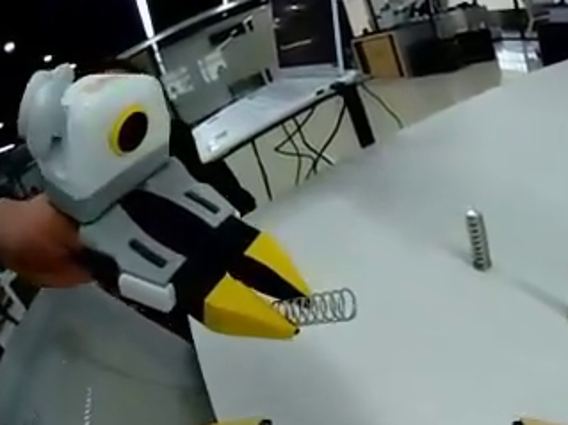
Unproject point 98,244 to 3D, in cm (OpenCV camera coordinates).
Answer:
(-10.3, 1.4, 19.0)

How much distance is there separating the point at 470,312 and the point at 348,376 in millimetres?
112

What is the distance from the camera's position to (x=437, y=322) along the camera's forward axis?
27.2cm

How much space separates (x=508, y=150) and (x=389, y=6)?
5465mm

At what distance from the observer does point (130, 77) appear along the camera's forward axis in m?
0.189

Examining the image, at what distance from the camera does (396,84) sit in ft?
15.173

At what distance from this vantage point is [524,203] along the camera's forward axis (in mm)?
347

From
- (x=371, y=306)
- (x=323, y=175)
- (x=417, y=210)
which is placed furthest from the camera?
(x=323, y=175)

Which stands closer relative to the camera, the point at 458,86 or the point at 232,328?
the point at 232,328

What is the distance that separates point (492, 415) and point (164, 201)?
0.797 feet

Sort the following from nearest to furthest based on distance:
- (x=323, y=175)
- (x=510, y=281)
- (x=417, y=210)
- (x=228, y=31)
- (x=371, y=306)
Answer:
(x=510, y=281), (x=371, y=306), (x=417, y=210), (x=323, y=175), (x=228, y=31)

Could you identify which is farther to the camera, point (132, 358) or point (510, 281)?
point (132, 358)

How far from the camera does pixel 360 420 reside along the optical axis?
0.752ft

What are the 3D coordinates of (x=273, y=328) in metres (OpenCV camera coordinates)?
(-0.007, 0.057, 0.184)

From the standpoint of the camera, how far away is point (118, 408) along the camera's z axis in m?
0.285

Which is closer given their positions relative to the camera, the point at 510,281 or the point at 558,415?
the point at 558,415

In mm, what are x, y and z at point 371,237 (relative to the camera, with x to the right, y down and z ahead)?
(99, 28, 421)

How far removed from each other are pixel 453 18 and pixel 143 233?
18.302ft

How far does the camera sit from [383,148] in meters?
0.654

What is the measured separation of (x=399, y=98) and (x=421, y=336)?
13.273ft

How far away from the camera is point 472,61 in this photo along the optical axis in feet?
14.325

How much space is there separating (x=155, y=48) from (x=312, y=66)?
5881mm

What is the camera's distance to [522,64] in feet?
12.307
